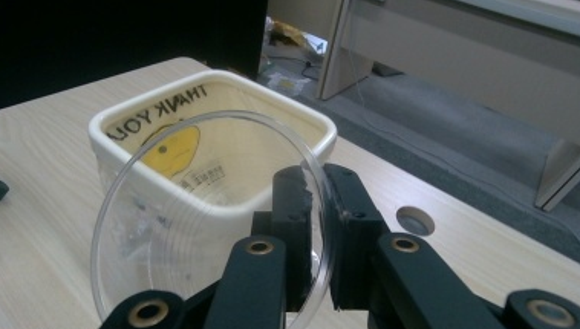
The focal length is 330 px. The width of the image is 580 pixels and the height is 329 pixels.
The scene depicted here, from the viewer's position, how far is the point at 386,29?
5.072 ft

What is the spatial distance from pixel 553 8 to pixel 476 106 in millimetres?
965

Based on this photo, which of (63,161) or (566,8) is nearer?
(63,161)

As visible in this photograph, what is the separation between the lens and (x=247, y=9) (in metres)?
1.479

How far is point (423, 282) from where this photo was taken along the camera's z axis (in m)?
0.058

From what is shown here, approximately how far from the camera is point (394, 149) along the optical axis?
1643mm

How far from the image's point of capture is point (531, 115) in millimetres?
1346

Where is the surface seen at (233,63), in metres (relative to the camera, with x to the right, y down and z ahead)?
(-0.282, -0.502, 1.650)

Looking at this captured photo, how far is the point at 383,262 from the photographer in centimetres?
6.7

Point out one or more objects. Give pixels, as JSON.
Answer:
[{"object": "bin", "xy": [210, 138]}, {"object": "clear plastic lid", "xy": [187, 207]}]

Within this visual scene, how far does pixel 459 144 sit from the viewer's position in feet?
5.773

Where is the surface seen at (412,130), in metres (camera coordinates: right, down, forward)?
(0.652, -0.180, 1.793)

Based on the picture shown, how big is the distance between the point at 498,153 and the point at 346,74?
0.906m

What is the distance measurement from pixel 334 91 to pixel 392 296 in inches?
75.49

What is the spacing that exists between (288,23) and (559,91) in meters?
1.299

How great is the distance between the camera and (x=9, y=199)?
357 mm

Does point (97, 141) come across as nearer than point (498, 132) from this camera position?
Yes

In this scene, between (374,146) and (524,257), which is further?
(374,146)
